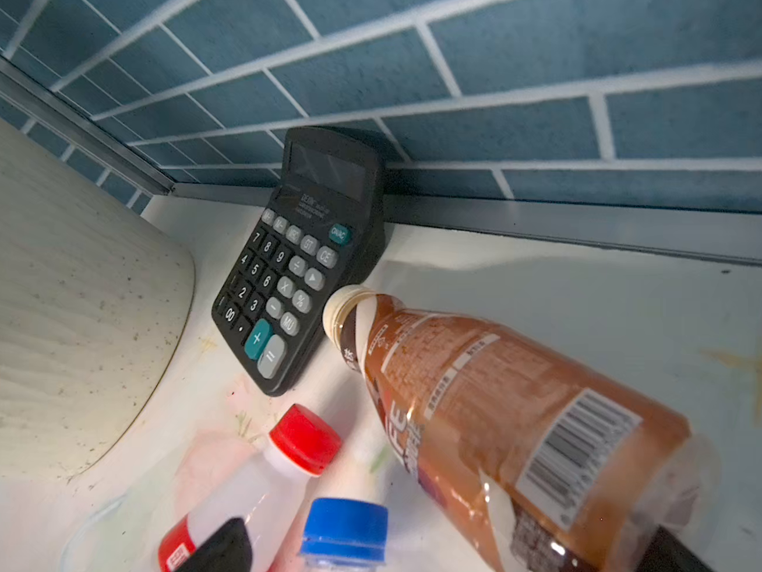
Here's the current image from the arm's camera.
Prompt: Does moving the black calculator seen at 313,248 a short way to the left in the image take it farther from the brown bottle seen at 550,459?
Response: yes

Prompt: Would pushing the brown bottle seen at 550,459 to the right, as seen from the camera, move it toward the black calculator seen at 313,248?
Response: no

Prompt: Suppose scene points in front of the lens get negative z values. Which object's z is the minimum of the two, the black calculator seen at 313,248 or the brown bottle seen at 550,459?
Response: the black calculator

